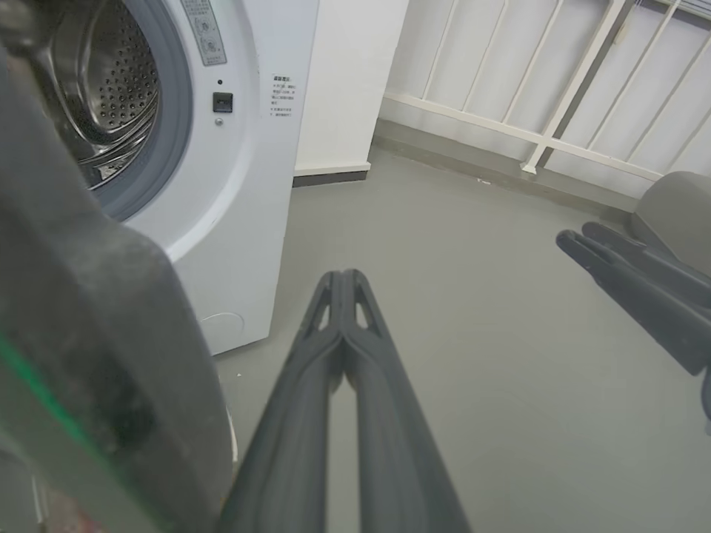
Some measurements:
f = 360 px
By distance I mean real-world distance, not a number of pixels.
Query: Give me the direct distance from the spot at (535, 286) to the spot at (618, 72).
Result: 116.8 centimetres.
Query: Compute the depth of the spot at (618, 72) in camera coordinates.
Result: 152.0 centimetres.
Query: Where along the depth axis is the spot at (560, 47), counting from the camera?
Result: 151.1 centimetres.
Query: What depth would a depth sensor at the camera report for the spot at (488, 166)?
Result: 173.5 centimetres.
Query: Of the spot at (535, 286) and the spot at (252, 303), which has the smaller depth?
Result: The spot at (252, 303).
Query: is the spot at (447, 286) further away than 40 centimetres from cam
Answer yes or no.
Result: Yes.
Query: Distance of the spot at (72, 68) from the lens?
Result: 59.6 centimetres.
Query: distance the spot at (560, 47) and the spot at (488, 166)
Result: 57.4 centimetres.
